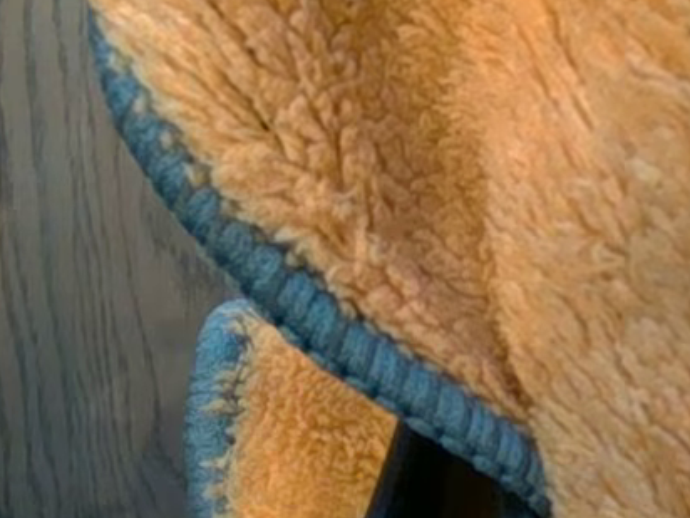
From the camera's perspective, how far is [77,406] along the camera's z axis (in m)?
0.515

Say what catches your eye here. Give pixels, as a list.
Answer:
- cloth (652, 138)

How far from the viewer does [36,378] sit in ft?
1.680

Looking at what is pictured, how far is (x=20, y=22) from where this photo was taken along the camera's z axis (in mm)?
447

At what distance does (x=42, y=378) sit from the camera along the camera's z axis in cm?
51.1

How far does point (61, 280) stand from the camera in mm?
490

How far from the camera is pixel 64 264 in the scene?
48.7cm
